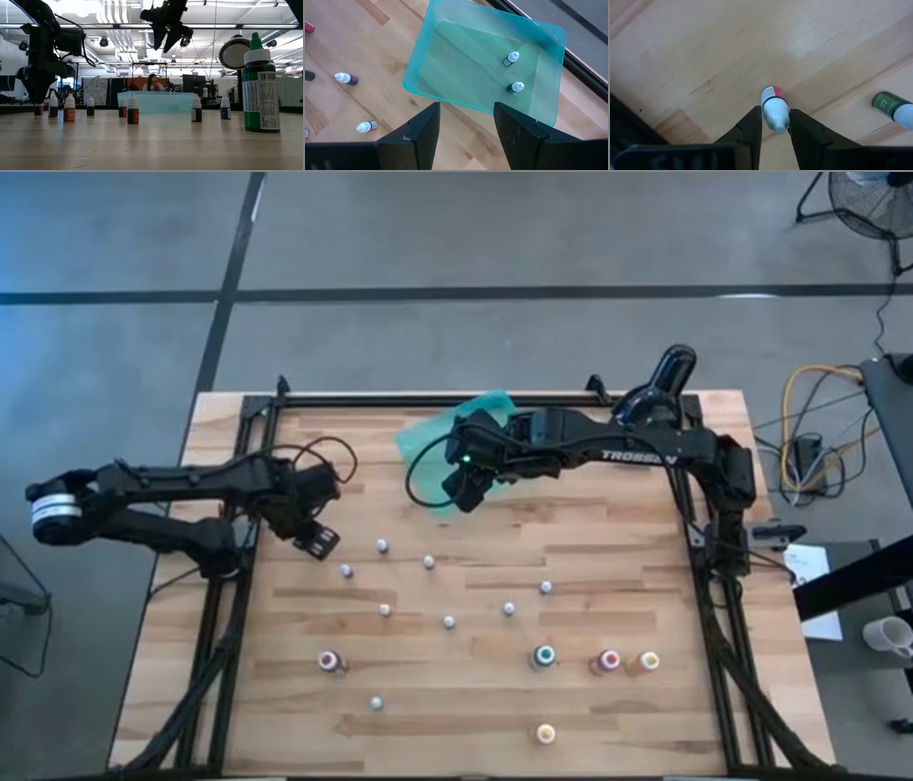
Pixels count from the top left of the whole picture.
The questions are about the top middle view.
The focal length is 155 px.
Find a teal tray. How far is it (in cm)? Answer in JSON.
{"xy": [446, 96], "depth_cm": 30.8}
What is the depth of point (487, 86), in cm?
31.7
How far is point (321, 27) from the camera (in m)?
0.32
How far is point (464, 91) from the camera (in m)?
0.31
